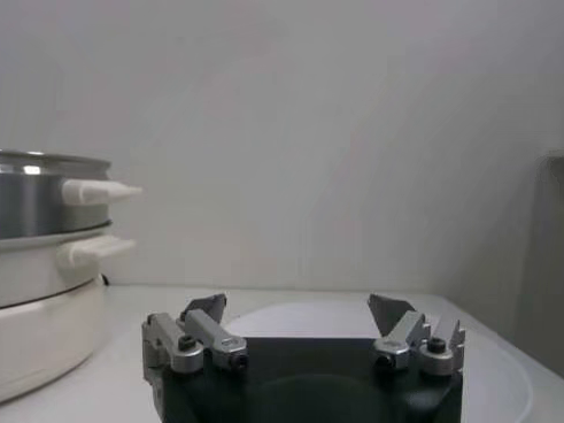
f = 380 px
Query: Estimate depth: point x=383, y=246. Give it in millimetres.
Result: About 718 mm from the camera.
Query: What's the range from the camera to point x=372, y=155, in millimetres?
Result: Estimated at 703 mm.
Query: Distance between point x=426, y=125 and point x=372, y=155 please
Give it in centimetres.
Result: Around 11.4 cm, point to point.
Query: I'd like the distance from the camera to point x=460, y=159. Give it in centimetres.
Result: It's 70.5 cm away.
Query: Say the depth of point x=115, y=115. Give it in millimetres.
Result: Point x=115, y=115 sits about 697 mm away.
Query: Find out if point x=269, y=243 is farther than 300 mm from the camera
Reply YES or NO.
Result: YES.
